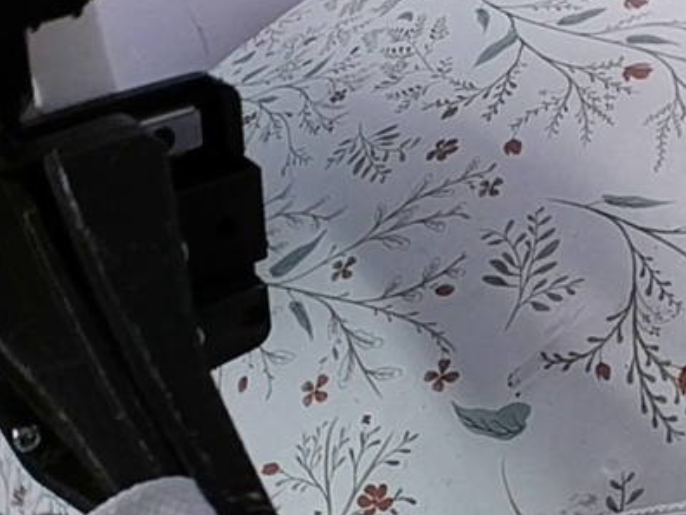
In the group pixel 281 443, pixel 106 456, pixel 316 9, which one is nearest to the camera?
pixel 106 456

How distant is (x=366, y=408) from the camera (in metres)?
0.21

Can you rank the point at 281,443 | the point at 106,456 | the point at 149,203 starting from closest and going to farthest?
1. the point at 106,456
2. the point at 149,203
3. the point at 281,443

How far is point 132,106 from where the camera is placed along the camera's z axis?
120 mm

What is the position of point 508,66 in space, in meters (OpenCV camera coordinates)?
(0.091, -0.107, 0.310)

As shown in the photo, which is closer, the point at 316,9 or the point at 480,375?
the point at 480,375

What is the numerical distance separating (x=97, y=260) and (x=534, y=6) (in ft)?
1.13

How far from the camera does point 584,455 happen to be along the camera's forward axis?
0.16 m

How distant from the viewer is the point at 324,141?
14.17 inches

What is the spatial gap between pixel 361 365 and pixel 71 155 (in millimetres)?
156

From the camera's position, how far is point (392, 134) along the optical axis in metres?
0.32

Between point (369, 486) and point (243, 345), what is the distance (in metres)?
0.08

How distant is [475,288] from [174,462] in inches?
6.62

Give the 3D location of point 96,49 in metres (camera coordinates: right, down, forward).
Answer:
(-0.052, -0.044, 0.113)

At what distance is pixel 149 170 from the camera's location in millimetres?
95

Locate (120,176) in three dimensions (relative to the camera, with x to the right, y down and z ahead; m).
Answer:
(-0.037, -0.014, 0.092)

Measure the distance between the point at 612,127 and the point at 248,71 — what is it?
0.38 metres

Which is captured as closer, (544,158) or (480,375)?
(480,375)

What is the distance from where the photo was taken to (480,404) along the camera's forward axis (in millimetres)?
187

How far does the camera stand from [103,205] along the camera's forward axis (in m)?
0.09

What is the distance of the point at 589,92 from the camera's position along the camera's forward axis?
25.9 cm

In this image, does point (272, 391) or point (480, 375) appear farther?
point (272, 391)

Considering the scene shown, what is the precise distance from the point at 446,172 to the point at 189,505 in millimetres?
234
